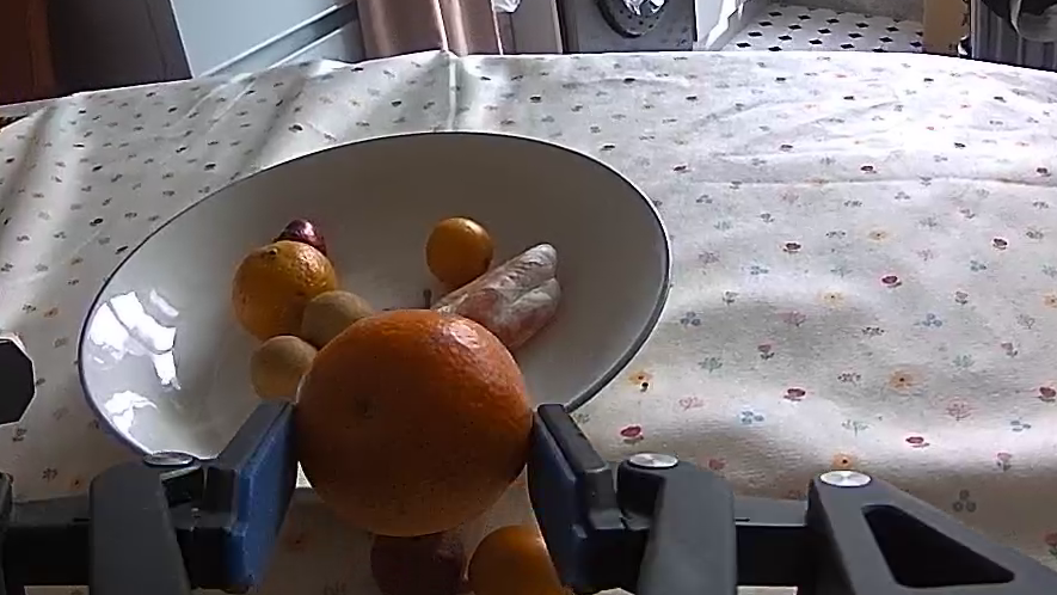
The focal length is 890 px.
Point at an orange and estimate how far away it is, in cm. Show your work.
Location: (413, 423)
Opposite edges: (296, 423), (530, 423)
Apparent size = 530 - 296 = 234 px
True size ≈ 3.6 cm
Depth = focal length · true size / apparent size = 890 · 3.6 / 234 = 13.7 cm
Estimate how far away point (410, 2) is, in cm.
133.5
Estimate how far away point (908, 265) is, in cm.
30.3
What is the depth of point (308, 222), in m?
0.363
